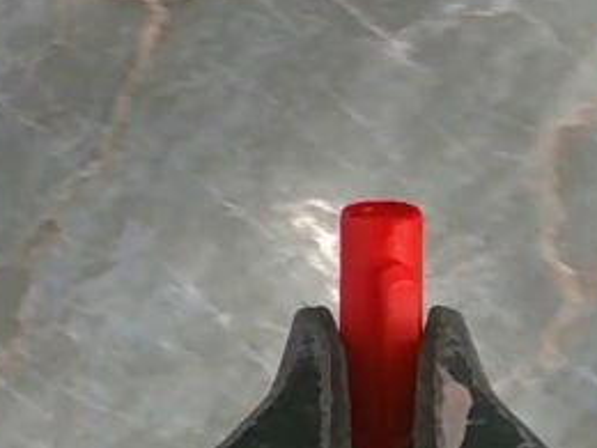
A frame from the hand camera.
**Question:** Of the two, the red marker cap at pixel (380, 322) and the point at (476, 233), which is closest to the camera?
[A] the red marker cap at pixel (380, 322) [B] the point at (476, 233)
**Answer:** [A] the red marker cap at pixel (380, 322)

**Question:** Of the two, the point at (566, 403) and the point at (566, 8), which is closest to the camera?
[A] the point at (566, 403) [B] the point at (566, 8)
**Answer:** [B] the point at (566, 8)

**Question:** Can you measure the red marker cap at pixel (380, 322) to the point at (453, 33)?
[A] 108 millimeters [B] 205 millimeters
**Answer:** [A] 108 millimeters

